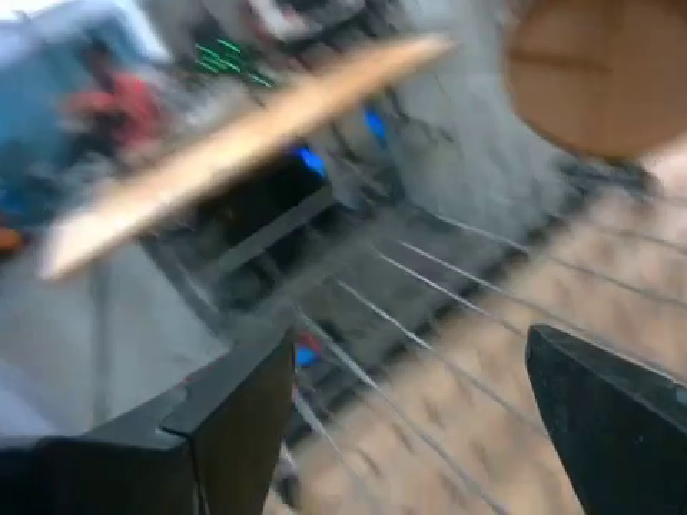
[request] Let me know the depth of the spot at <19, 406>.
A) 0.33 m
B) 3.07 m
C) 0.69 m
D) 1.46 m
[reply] D) 1.46 m
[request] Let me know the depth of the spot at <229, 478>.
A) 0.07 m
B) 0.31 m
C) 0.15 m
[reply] A) 0.07 m
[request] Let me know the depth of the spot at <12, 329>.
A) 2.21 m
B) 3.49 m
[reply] B) 3.49 m
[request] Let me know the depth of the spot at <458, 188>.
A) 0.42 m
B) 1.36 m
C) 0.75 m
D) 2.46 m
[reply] D) 2.46 m
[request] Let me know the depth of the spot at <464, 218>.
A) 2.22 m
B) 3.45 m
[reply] A) 2.22 m
